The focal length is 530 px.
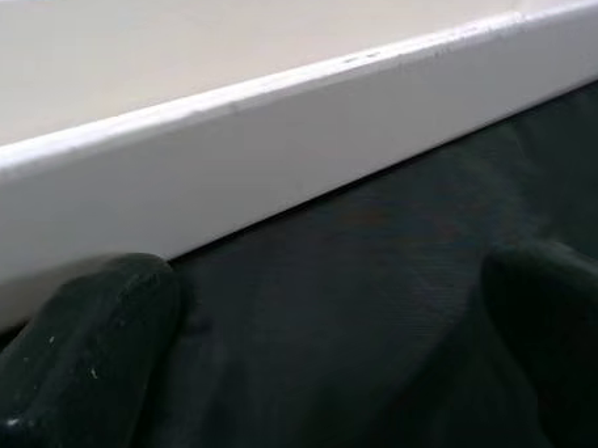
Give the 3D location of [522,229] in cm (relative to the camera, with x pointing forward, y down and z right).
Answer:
(13.5, 0.1, 5.6)

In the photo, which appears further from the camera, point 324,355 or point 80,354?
point 324,355

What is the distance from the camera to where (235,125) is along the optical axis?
0.084m

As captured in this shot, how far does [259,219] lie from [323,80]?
35 mm

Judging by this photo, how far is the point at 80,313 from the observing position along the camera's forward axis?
6.8 centimetres

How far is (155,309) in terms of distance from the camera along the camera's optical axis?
0.082 metres

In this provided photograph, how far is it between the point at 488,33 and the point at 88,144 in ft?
0.297

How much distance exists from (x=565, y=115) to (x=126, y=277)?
17.0 centimetres

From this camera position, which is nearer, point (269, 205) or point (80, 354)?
point (80, 354)

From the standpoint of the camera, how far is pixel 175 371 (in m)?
0.093

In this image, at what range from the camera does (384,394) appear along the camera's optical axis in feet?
0.319

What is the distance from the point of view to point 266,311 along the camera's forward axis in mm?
104

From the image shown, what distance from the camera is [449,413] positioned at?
3.77 inches

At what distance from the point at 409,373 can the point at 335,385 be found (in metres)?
0.015

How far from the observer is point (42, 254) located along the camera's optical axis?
0.081 metres

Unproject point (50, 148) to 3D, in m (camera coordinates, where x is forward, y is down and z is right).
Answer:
(0.068, -0.010, -0.032)

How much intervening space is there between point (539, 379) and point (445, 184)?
0.229 ft

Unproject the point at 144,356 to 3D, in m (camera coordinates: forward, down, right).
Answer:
(0.080, 0.020, -0.023)

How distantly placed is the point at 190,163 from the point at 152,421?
0.043 m

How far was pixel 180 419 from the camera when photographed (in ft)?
0.289

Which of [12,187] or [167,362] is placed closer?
[12,187]
